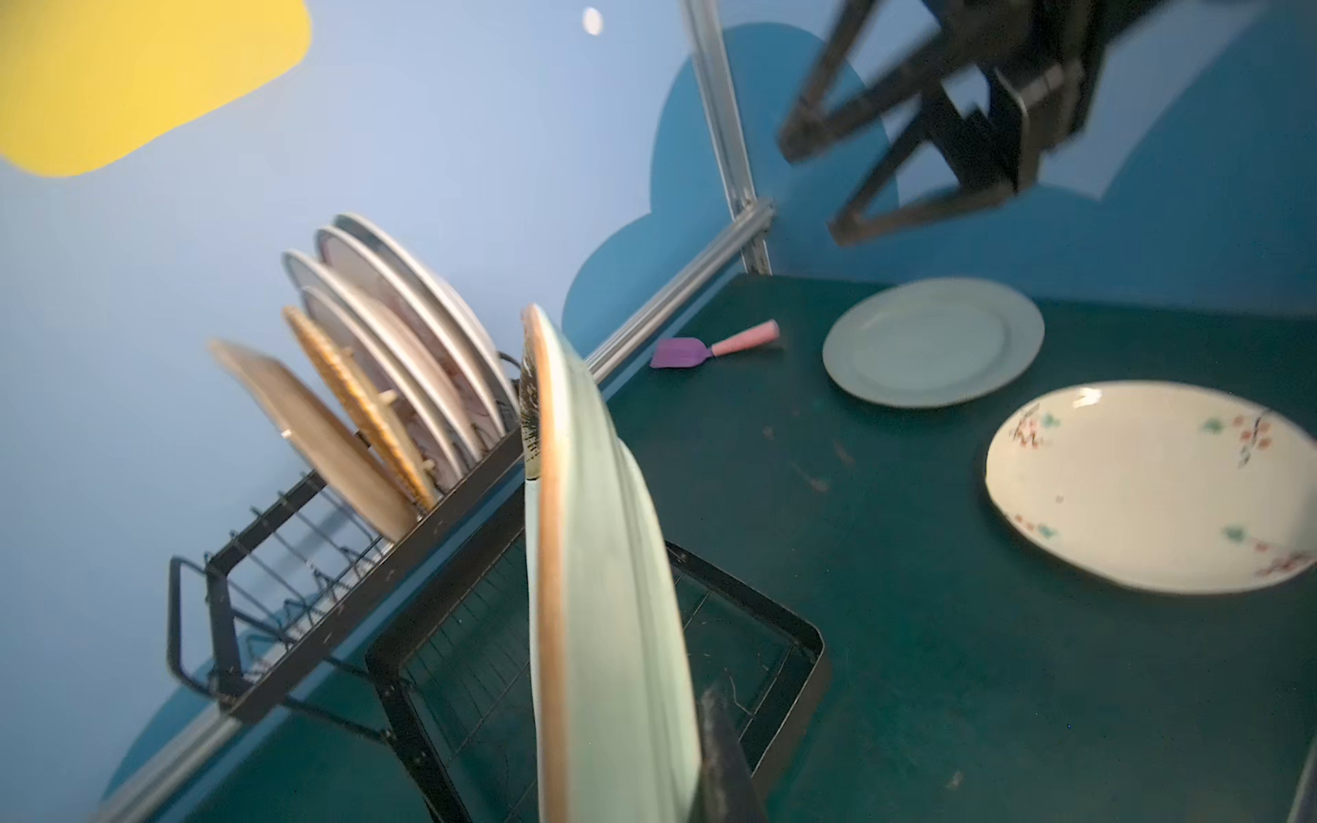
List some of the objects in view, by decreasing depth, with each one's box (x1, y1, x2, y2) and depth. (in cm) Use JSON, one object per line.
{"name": "purple spatula", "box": [650, 320, 780, 368], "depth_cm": 72.0}
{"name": "white plate", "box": [823, 278, 1044, 407], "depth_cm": 55.0}
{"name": "black wire tray", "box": [366, 492, 831, 823], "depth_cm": 52.1}
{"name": "white plate", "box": [301, 285, 473, 491], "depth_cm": 30.3}
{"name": "white plate", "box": [316, 227, 507, 455], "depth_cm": 29.9}
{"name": "white plate", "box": [334, 213, 517, 412], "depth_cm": 28.6}
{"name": "yellow woven plate", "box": [283, 307, 438, 509], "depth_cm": 28.2}
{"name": "white plate", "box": [210, 340, 416, 542], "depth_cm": 26.5}

